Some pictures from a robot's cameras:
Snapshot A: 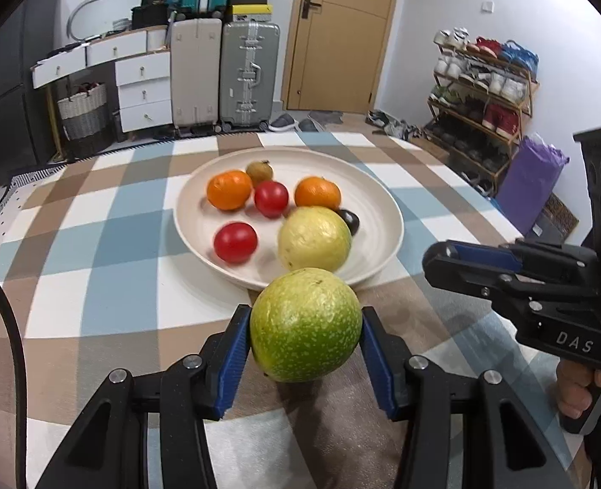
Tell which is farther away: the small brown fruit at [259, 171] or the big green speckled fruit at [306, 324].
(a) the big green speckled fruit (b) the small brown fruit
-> (b) the small brown fruit
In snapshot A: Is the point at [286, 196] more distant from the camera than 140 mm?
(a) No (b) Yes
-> (b) Yes
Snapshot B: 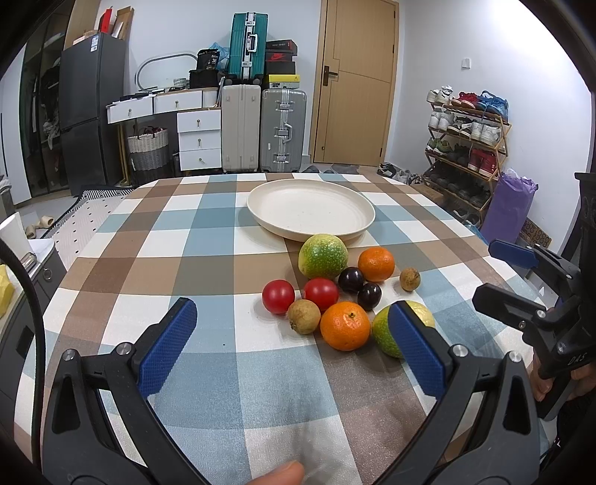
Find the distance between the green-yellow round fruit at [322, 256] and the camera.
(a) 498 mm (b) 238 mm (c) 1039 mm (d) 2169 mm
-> (b) 238 mm
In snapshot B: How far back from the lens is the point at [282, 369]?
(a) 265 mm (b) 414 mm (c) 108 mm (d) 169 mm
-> (d) 169 mm
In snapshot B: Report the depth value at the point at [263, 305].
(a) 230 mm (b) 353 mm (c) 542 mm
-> (a) 230 mm
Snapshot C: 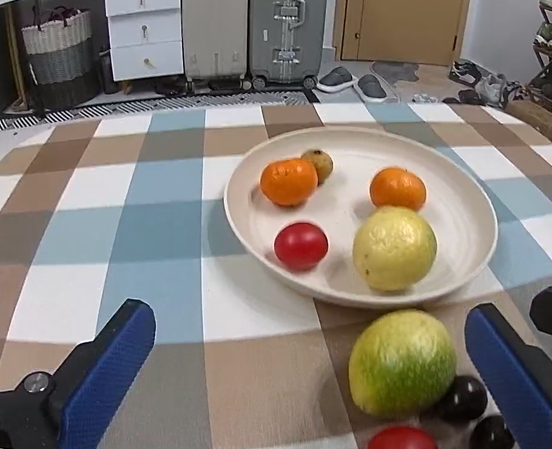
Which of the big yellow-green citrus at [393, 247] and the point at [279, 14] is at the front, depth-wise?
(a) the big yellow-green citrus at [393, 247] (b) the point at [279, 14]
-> (a) the big yellow-green citrus at [393, 247]
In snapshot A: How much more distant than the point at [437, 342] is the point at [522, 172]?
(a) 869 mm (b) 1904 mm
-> (a) 869 mm
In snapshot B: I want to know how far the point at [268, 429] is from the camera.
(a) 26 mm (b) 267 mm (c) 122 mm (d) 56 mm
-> (c) 122 mm
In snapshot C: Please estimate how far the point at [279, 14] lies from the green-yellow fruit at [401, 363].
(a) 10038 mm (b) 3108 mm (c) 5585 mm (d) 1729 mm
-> (d) 1729 mm
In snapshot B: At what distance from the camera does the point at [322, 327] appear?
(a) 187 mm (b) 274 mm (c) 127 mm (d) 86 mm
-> (a) 187 mm
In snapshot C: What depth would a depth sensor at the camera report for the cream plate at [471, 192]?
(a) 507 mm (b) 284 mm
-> (b) 284 mm
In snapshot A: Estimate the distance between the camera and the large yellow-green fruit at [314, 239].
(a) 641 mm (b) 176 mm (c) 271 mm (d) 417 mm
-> (b) 176 mm
